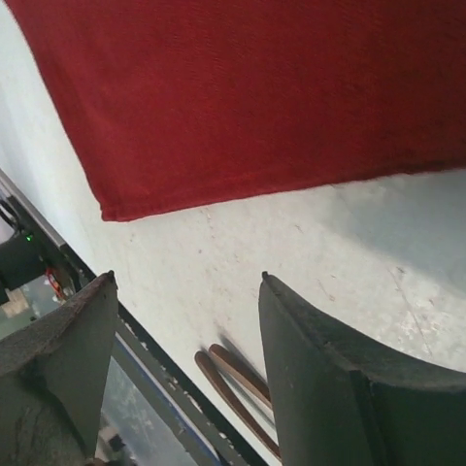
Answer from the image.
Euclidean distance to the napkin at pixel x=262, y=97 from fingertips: 2.7 in
